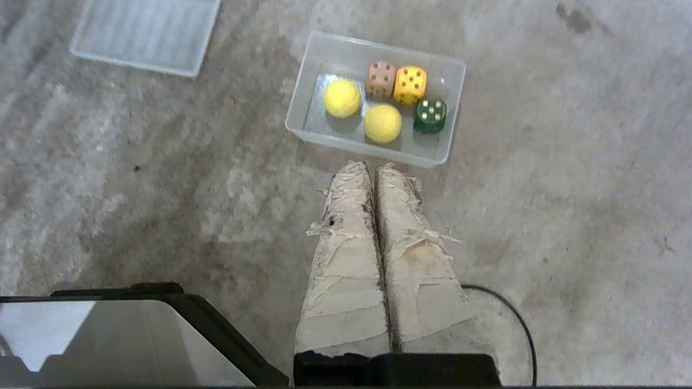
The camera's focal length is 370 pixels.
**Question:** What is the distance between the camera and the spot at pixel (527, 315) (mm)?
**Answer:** 607

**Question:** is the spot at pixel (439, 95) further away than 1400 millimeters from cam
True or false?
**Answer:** false

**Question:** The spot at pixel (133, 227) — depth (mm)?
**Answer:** 661

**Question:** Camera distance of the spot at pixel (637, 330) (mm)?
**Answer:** 605

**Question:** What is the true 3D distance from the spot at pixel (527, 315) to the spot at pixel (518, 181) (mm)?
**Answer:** 224

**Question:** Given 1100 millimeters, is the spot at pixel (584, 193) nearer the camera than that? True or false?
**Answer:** true

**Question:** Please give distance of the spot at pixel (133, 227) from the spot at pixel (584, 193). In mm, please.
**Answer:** 797

